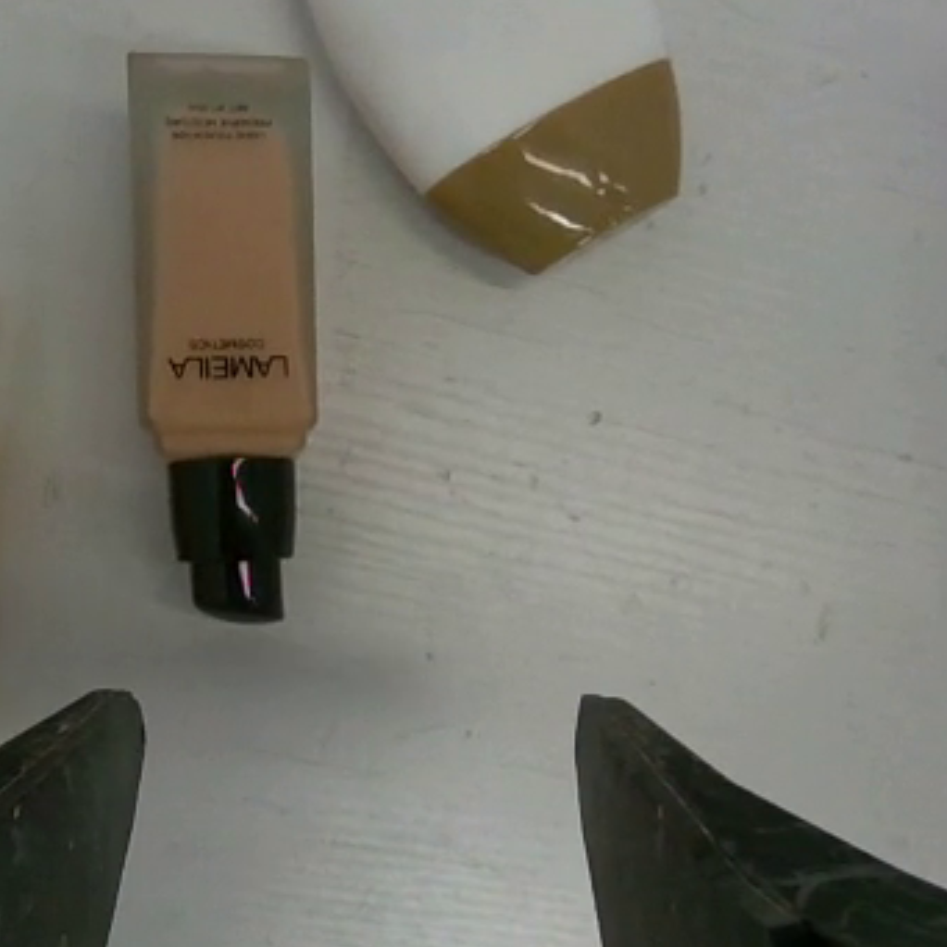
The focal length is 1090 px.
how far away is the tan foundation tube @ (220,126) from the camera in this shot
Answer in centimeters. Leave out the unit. 18.8
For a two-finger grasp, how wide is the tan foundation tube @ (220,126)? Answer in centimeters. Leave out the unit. 3.0
